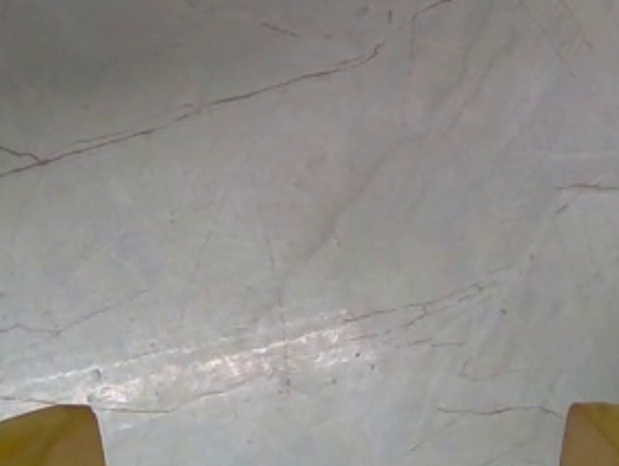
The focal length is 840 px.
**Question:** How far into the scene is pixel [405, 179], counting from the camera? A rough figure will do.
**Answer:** I'd say 6 inches.

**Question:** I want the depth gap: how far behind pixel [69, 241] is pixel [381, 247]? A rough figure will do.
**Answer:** Roughly 1 inch.

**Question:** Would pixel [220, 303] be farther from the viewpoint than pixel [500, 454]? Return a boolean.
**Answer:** False

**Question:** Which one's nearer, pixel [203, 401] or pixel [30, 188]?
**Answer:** It's pixel [30, 188].

